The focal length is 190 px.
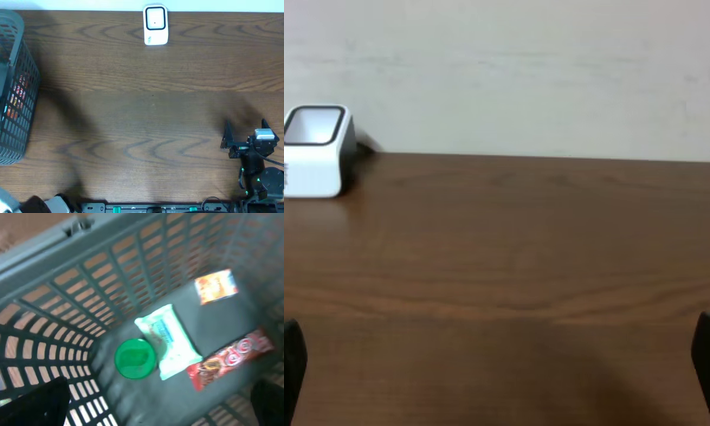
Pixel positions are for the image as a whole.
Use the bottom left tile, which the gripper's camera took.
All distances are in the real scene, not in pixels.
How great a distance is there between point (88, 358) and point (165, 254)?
0.248 meters

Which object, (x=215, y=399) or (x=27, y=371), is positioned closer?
(x=27, y=371)

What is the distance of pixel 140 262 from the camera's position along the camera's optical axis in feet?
0.844

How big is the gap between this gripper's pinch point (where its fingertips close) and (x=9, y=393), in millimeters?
168

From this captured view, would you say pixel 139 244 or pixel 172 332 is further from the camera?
pixel 172 332

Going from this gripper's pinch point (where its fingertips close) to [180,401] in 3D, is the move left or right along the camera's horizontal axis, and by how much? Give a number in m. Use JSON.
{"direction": "right", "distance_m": 0.066}

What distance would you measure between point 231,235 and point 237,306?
0.151 meters

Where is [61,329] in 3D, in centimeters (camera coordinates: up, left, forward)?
(-1.5, 11.8, 29.3)

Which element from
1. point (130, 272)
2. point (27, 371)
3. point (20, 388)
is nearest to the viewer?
point (20, 388)

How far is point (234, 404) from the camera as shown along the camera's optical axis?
307 mm

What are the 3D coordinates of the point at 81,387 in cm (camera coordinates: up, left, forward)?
(-11.1, 9.8, 32.1)

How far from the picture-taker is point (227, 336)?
37.6 centimetres

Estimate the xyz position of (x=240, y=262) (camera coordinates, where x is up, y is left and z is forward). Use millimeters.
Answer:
(110, -189, 353)

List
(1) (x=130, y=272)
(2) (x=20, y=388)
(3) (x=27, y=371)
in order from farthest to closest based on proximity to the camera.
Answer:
1. (1) (x=130, y=272)
2. (3) (x=27, y=371)
3. (2) (x=20, y=388)

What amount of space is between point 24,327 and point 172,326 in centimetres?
24.1

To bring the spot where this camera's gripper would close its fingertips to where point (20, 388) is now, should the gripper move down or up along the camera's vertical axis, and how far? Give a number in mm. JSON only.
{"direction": "down", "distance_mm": 37}

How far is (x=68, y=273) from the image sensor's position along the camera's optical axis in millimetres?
210

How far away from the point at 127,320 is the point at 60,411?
1.015 ft

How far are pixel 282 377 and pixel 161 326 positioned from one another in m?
0.222

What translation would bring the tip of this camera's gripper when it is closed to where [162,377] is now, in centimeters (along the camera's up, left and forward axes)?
(-7.6, -3.3, 26.9)

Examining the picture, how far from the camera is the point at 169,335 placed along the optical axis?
1.215ft

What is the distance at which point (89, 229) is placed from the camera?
0.176 meters

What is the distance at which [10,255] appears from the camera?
0.566ft

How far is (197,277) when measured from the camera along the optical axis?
0.396 meters

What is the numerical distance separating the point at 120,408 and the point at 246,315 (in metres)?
0.314

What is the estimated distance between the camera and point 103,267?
229 mm

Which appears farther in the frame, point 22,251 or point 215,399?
point 215,399
